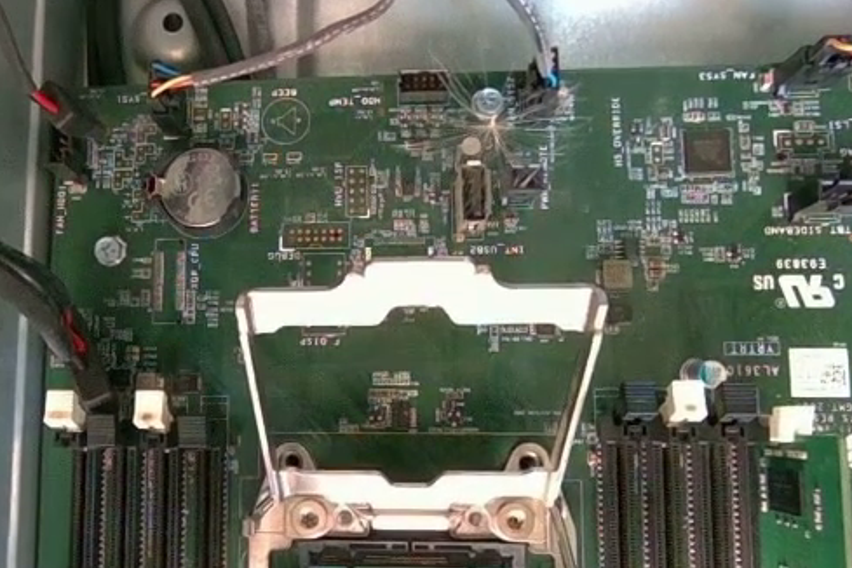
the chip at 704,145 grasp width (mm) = 11
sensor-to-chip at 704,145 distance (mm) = 163
